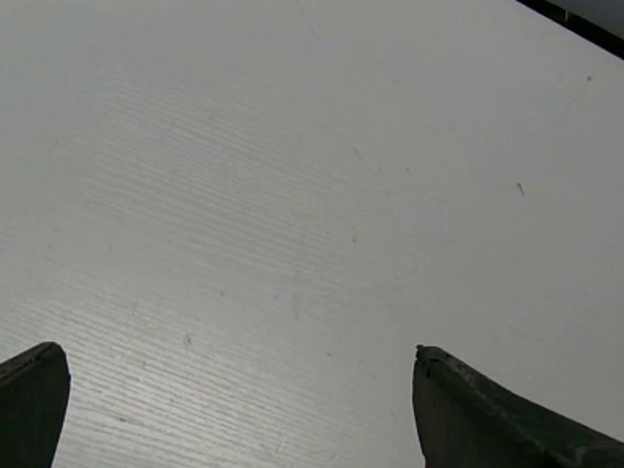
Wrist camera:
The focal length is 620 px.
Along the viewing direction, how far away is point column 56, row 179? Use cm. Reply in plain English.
In this image, the depth of point column 56, row 179 is roughly 31.8 cm.
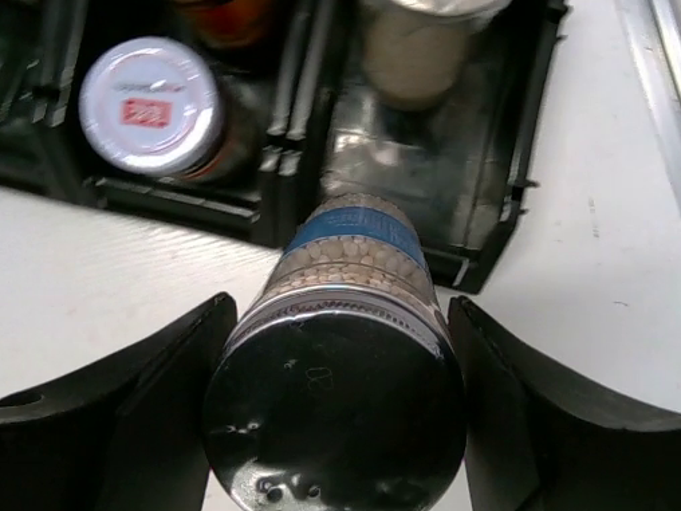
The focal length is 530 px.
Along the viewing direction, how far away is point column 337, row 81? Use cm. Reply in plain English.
In this image, the depth of point column 337, row 81 is roughly 30.3 cm.
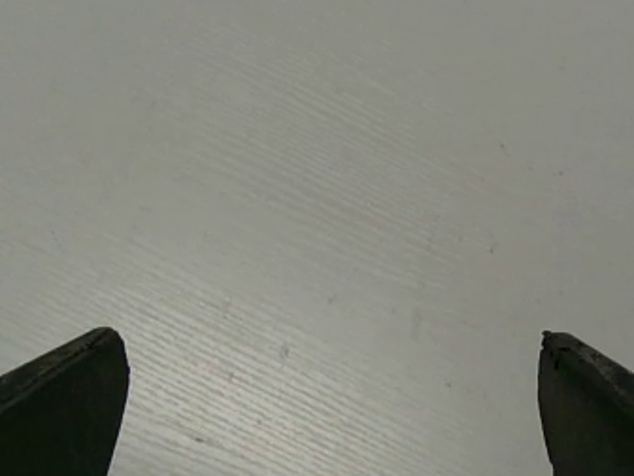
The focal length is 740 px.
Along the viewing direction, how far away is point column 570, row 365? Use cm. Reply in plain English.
In this image, the depth of point column 570, row 365 is roughly 12.4 cm.
